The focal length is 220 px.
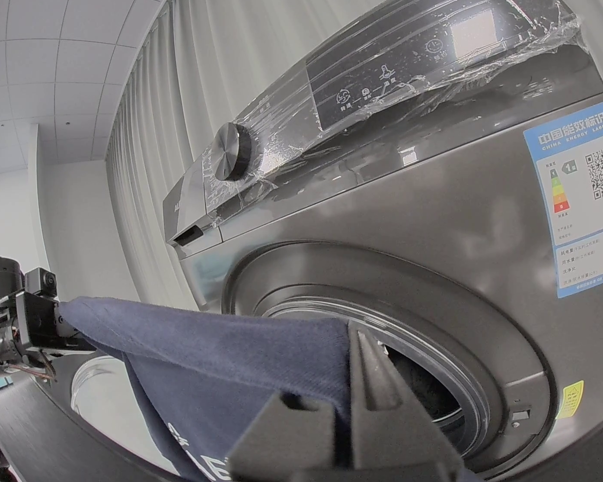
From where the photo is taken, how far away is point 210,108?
3.442 feet

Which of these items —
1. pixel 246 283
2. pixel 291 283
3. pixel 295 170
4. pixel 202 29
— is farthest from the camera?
pixel 202 29

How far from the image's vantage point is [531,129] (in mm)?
78

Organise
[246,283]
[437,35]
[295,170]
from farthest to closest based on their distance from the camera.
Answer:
[246,283]
[295,170]
[437,35]

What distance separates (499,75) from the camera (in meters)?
0.076

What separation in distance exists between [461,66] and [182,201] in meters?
0.390

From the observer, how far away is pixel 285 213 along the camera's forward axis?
0.214 metres

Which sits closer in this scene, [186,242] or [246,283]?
[246,283]

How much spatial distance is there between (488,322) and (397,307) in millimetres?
77

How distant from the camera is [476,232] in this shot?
0.390 feet

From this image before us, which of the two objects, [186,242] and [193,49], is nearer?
[186,242]

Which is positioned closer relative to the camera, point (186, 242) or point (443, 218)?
point (443, 218)

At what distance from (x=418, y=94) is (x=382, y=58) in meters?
0.041

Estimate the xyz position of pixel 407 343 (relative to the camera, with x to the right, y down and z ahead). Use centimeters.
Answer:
(9.1, 9.5, 18.1)

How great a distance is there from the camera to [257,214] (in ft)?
0.782

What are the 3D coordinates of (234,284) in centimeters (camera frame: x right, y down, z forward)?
(-10.0, 6.6, 33.6)

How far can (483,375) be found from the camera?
0.487 feet

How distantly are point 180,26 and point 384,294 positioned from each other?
2044 mm

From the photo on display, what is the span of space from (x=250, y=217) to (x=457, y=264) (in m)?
0.203

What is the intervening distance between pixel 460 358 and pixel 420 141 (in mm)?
186

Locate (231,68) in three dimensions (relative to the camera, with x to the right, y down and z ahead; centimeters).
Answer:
(-38.8, -84.5, 91.7)

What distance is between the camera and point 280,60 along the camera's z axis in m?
0.757

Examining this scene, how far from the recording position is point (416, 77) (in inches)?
4.07
